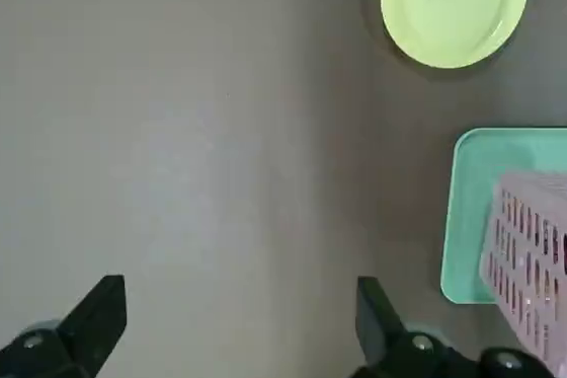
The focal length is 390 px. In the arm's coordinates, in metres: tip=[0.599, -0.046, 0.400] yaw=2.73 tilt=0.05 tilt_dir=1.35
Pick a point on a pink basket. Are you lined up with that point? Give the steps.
Pink basket: at (533, 260)
Going straight down, the gripper lands at: (260, 141)
Error right in the image ≈ 0.287 m
Error up in the image ≈ -0.104 m
Image right, in the arm's axes = (cos(yaw), sin(yaw)) = (cos(2.73), sin(2.73)) = (-0.916, 0.400)
Image up, in the arm's axes = (-sin(yaw), cos(yaw)) = (-0.400, -0.916)
Move = error right · image right + error up · image up = 0.287 · (-0.916, 0.400) + (-0.104) · (-0.400, -0.916) = (-0.221, 0.210) m
Target = tip + move = (0.599, -0.046) + (-0.221, 0.210) = (0.378, 0.164) m
Length of the move = √((-0.221)² + 0.210²) = 0.305 m
Lined up (within 0.02 m)? 0.305 ≥ 0.02, so no
